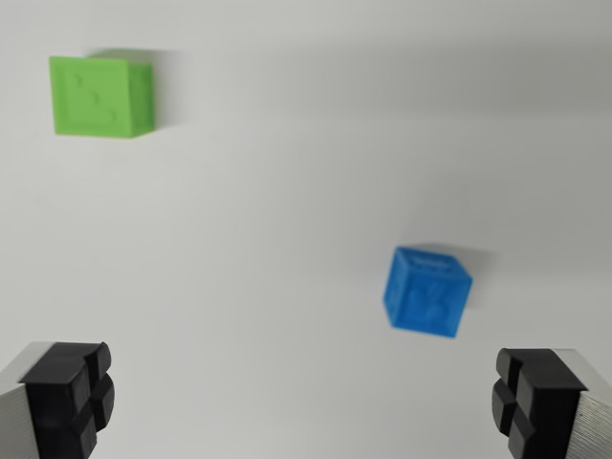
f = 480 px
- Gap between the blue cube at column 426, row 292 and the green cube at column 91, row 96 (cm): 22.3 cm
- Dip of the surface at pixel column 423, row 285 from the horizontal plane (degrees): 3°
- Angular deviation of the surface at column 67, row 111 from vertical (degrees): 88°
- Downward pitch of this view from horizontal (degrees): 74°
